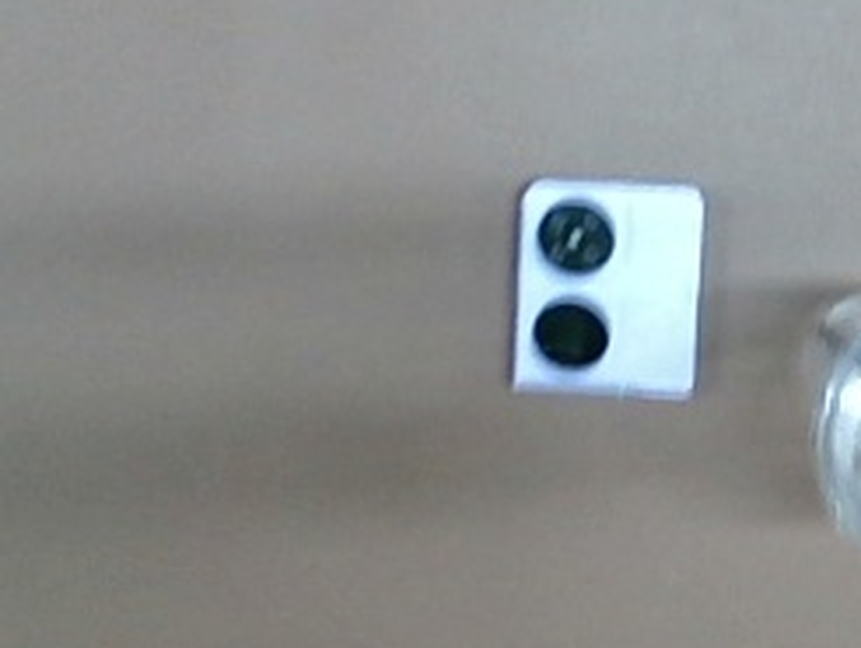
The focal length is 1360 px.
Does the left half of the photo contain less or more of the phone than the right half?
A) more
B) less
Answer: B
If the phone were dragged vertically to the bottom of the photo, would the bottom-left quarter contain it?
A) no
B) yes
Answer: A
